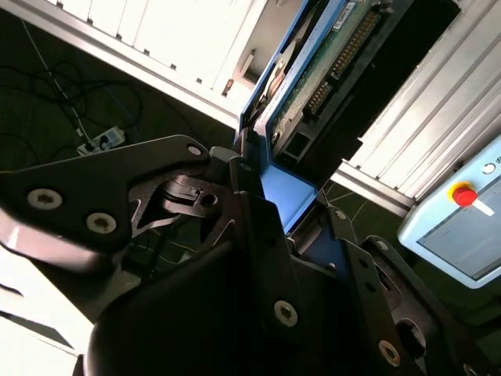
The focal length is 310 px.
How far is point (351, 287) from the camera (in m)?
0.087
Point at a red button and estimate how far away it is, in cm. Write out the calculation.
Location: (463, 195)
Endpoints: (457, 188), (471, 203)
Size in the image = sqrt((471 - 457)^2 + (203 - 188)^2) = 21 px
True size ≈ 2.9 cm
Distance = focal length * true size / size in the image = 310 * 2.9 / 21 = 42.8 cm
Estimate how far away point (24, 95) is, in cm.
129.8
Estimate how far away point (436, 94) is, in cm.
43.6
